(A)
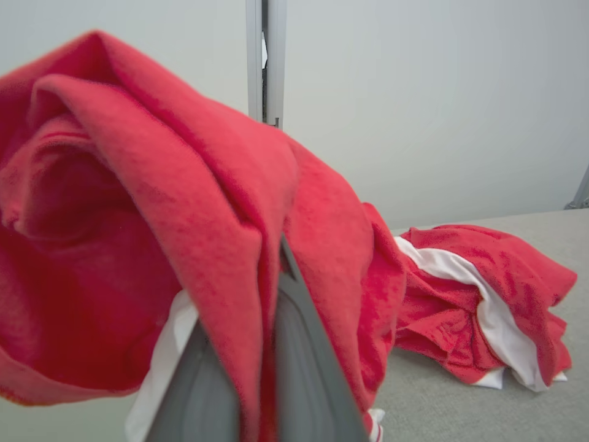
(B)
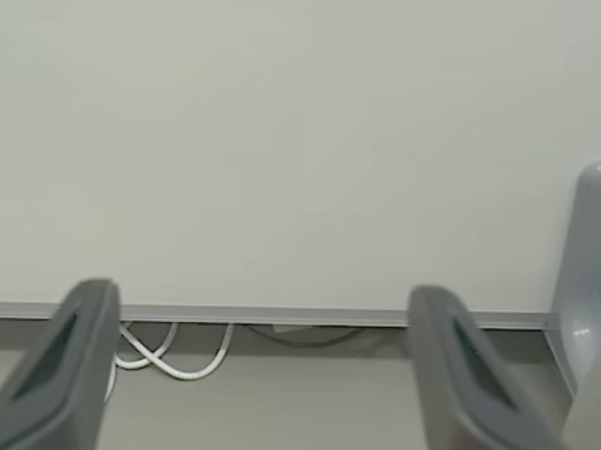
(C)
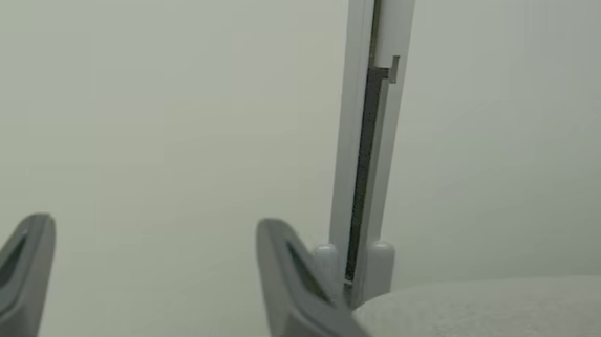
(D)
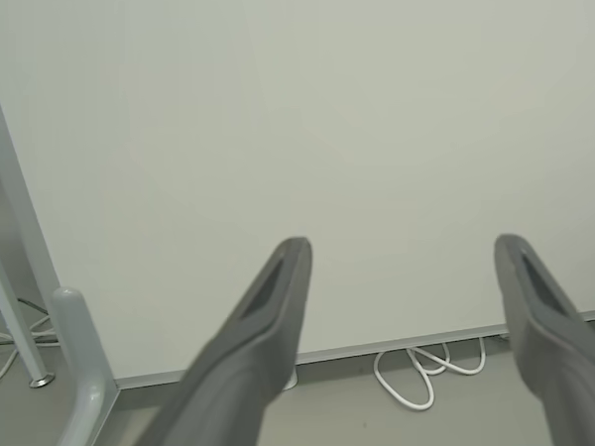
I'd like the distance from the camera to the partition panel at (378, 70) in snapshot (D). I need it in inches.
24.0
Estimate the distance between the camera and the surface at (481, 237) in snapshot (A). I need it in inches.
10.6
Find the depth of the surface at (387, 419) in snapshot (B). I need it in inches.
27.7
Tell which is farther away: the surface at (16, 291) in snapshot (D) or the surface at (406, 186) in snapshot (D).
surface at (16, 291) in snapshot (D)
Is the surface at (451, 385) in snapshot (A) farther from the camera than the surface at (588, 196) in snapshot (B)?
Nope.
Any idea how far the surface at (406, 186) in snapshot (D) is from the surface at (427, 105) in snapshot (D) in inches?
4.6
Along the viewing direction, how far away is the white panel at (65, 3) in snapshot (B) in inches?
22.8
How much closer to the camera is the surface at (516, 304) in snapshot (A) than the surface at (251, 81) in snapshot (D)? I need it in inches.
15.3
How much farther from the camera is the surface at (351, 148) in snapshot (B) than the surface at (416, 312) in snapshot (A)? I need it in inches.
14.4
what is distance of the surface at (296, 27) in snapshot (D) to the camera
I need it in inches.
23.4
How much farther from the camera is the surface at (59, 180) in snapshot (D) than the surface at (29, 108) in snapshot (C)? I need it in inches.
3.7
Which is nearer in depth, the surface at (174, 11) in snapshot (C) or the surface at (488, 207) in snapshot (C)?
surface at (174, 11) in snapshot (C)
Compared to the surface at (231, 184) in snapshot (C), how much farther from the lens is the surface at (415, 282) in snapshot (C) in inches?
4.9
